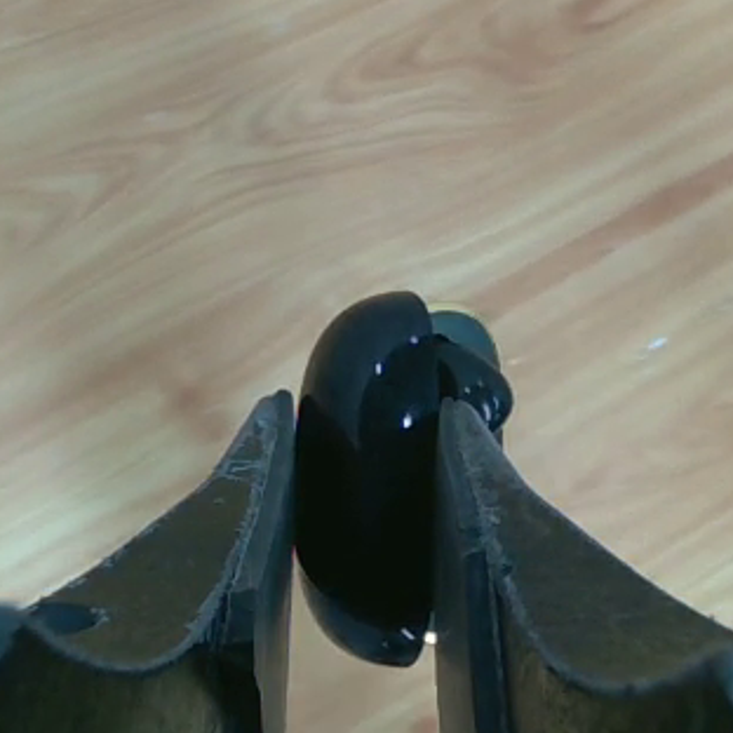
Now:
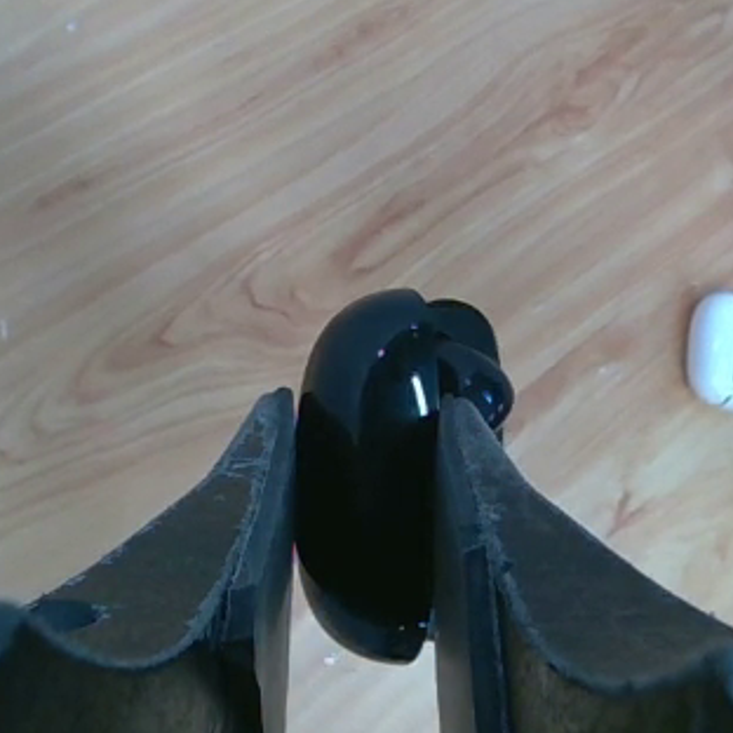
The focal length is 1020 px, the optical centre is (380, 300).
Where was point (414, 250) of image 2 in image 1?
[643, 14]
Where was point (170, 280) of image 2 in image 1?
[423, 6]
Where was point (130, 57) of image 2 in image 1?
out of view
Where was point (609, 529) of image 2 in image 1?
out of view
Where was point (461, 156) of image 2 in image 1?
out of view
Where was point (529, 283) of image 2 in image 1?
out of view
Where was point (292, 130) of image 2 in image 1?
out of view
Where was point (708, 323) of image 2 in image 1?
out of view
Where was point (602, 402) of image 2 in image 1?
out of view
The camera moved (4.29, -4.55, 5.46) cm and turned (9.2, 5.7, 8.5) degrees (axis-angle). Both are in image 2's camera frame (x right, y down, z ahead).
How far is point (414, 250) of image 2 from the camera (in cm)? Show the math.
Match in image 1: (643, 14)
Lens distortion: small
With the camera's turn undone = (643, 14) rotated by (-9.2, -5.7, -8.5) degrees = (500, 161)
Parallax in y = 161 − 250 = -89 px
Pixels from centre = 161 − 300 = -139 px
Depth = (focal length × move down − pixels from centre × move ahead) ÷ parallax = (1020 × (-4.55) − (-139) × 5.46) ÷ (-89) = (-4641 − (-758.94)) ÷ (-89) = -3882.06 ÷ (-89) = 43.6 cm
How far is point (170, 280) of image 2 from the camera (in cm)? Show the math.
Match in image 1: (423, 6)
Lens distortion: small
With the camera's turn undone = (423, 6) rotated by (-9.2, -5.7, -8.5) degrees = (291, 180)
Parallax in x = 291 − 170 = 121 px
Pixels from centre = 291 − 380 = -89 px
Depth = (focal length × move right − pixels from centre × move ahead) ÷ parallax = (1020 × 4.29 − (-89) × 5.46) ÷ 121 = (4375.8 − (-485.94)) ÷ 121 = 4861.74 ÷ 121 = 40.2 cm
